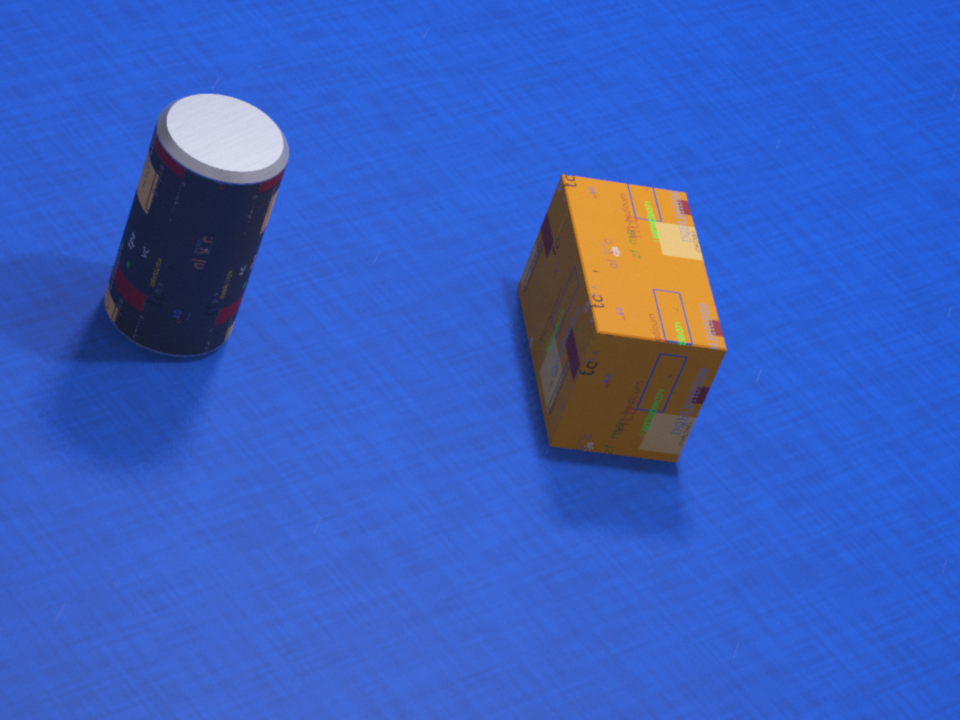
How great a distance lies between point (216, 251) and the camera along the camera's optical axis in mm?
1788

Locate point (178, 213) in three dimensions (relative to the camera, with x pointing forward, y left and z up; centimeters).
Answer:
(177.5, 14.5, 7.1)

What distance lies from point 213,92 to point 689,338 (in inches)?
13.04

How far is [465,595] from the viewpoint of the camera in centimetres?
177.0

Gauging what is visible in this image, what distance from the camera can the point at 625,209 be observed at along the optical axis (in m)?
1.900

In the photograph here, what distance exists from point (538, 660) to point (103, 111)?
0.418 metres

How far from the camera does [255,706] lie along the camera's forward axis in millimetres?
1675

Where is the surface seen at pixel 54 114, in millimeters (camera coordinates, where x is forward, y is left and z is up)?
(1952, 225, 130)

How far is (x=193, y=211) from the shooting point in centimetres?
177.1

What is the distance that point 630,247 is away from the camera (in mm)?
1877

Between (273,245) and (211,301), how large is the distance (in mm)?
120

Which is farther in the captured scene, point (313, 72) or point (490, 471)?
point (313, 72)

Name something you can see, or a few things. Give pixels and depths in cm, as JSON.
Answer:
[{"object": "can", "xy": [195, 224], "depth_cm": 177.6}]

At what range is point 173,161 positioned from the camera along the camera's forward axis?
1.762m

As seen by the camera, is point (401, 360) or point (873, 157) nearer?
point (401, 360)

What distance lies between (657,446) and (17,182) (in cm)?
35.7

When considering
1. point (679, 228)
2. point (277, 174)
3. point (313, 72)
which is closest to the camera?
point (277, 174)

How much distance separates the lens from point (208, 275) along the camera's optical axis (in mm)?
1798
